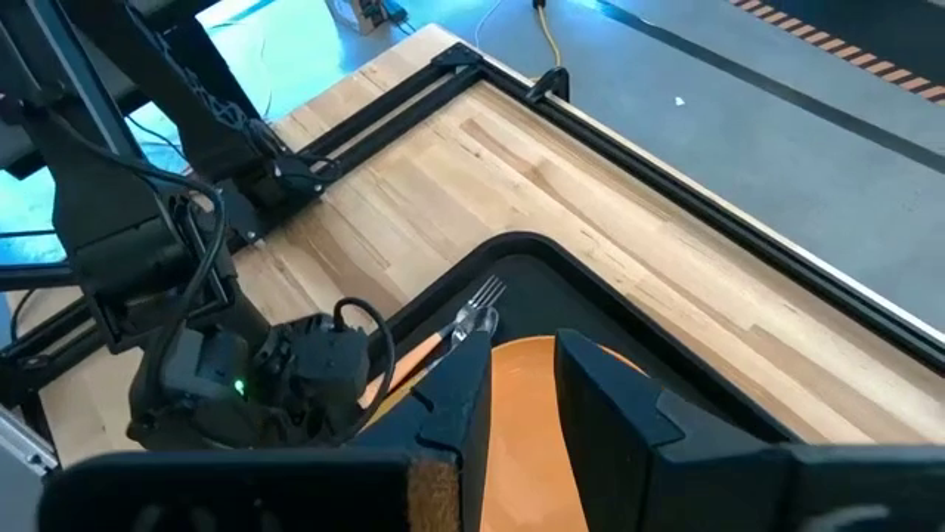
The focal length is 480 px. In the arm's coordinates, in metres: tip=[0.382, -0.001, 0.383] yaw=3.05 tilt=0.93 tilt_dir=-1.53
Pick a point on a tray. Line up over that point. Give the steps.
Tray: pixel (558, 297)
Where the gripper would land: (566, 510)
Offset right in the picture ~ 0.010 m
Offset up in the picture ~ 0.219 m
Picture right, in the arm's axes = (cos(yaw), sin(yaw)) = (cos(3.05), sin(3.05)) = (-0.996, 0.091)
Picture up, in the arm's axes = (-sin(yaw), cos(yaw)) = (-0.091, -0.996)
Move = offset right * picture right + offset up * picture up = 0.010 * (-0.996, 0.091) + 0.219 * (-0.091, -0.996) = (-0.030, -0.217) m
Target = tip + move = (0.382, -0.001) + (-0.030, -0.217) = (0.352, -0.218) m
Distance to move = sqrt((-0.030)**2 + (-0.217)**2) = 0.219 m
Lined up already (within 0.02 m)? 0.219 >= 0.02, so no
